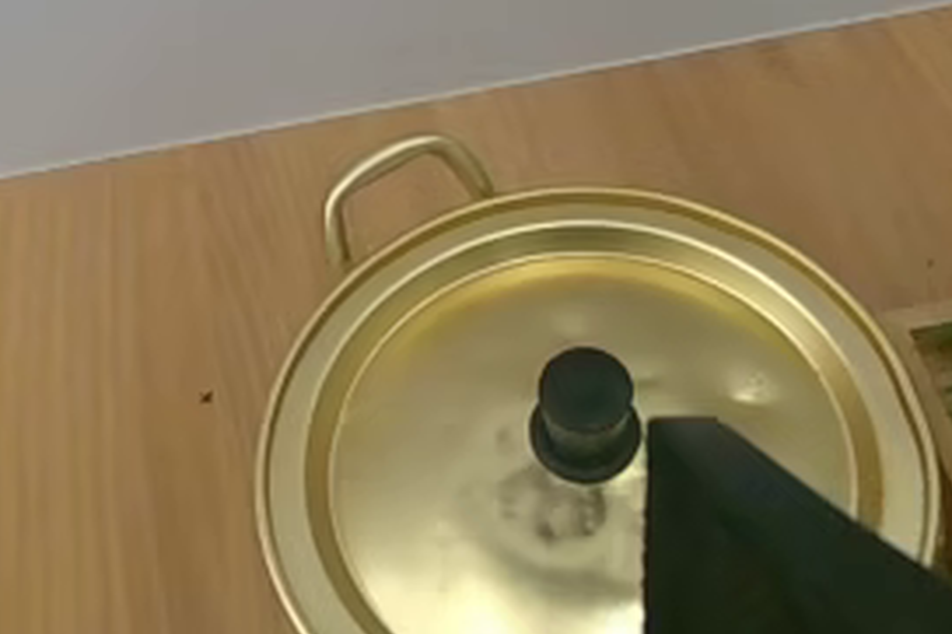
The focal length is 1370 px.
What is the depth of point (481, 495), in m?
0.339
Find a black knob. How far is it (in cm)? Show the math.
Position in the image: (586, 411)
Endpoints: (586, 348), (586, 485)
Apparent span = 485 - 348 = 137 px
Physical span ≈ 3.5 cm
Depth = focal length * physical span / apparent span = 1370 * 3.5 / 137 = 35.0 cm
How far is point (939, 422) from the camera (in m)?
0.396
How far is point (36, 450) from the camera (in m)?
0.445
